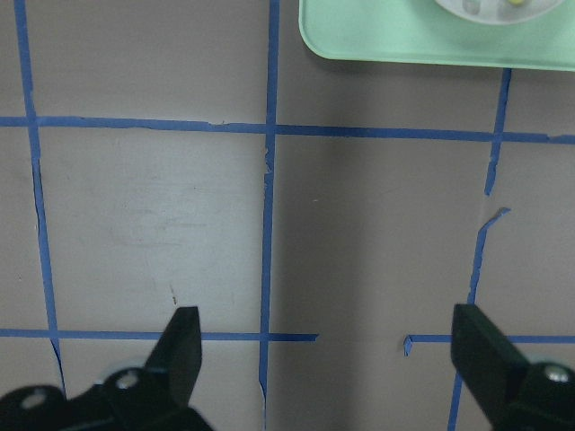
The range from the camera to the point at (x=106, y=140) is 428 millimetres.
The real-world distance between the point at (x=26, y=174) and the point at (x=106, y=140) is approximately 92 millimetres.
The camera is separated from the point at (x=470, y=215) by 463 millimetres.
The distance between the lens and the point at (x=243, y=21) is 407 millimetres.
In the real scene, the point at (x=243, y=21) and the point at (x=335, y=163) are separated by 166 millimetres, point to point.
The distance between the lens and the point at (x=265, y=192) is 447 millimetres.
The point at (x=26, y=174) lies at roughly 433 millimetres from the camera.
